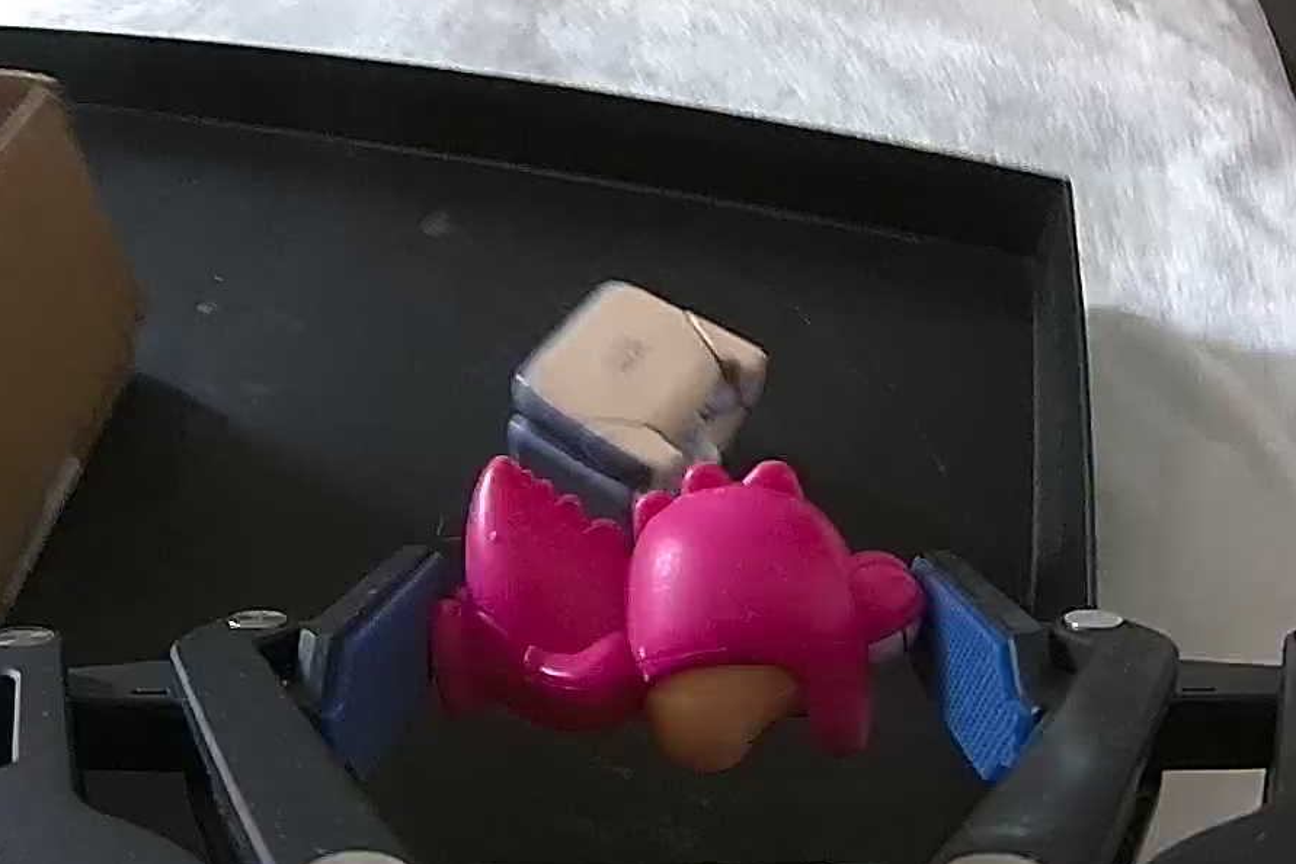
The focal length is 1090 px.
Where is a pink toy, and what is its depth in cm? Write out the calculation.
Location: (664, 616)
Edge pixels: (464, 554), (876, 645)
Apparent span = √((876 − 464)² + (645 − 554)²) = 422 px
Real span ≈ 4.7 cm
Depth = focal length × real span ÷ apparent span = 1090 × 4.7 ÷ 422 = 12.1 cm
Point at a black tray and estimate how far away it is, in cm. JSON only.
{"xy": [1064, 368], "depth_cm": 25.4}
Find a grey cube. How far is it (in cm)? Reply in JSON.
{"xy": [642, 390], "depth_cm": 22.0}
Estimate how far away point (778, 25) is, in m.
0.43
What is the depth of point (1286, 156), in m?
0.36
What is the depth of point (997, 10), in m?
0.44
